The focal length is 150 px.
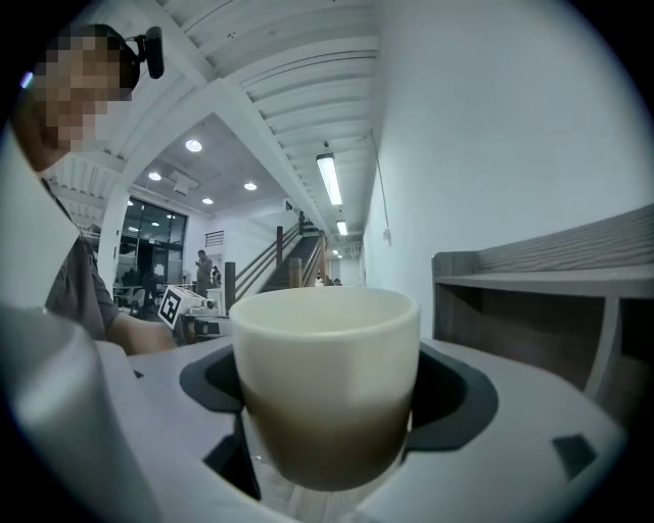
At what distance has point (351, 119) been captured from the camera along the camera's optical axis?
1266 mm

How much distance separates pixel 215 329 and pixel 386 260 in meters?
1.470

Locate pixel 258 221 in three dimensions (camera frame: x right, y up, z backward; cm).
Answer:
(-185.8, 103.1, -373.7)

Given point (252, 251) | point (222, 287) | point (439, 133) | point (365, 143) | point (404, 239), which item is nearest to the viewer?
point (439, 133)

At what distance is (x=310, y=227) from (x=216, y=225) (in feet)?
17.379

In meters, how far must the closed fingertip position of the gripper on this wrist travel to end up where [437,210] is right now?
0.606

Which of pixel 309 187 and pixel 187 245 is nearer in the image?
pixel 309 187

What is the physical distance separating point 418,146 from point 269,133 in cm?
157.9

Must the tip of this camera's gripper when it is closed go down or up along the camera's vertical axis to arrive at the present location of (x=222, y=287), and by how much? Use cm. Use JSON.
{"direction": "down", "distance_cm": 46.2}

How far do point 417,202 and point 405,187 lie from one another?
0.644ft

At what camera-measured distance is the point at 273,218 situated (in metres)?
4.515

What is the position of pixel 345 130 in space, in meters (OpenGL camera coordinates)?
(0.183, 1.458, -1.415)

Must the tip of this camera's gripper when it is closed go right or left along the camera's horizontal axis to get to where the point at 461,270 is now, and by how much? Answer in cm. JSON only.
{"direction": "right", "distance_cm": 30.2}

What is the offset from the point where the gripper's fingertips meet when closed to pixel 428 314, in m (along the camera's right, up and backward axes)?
(0.447, -0.184, -0.490)

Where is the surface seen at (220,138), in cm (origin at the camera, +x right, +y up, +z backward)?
(-331.0, 371.2, -335.0)

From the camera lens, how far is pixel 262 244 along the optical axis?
385.3cm

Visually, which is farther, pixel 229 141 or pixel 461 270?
pixel 229 141

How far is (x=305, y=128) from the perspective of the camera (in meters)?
1.376

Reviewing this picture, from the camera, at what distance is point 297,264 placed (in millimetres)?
2345

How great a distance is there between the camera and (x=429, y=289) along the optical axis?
59.6cm

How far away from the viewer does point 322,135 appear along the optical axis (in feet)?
4.884

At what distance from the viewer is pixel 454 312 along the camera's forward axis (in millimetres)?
286

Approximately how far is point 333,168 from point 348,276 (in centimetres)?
457.5

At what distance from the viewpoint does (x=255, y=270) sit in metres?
3.322

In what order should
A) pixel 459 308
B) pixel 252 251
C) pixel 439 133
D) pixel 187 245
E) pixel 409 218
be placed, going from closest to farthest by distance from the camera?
pixel 459 308 < pixel 439 133 < pixel 409 218 < pixel 252 251 < pixel 187 245

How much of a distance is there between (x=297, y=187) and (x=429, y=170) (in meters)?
2.080

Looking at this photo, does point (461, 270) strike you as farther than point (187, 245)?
No
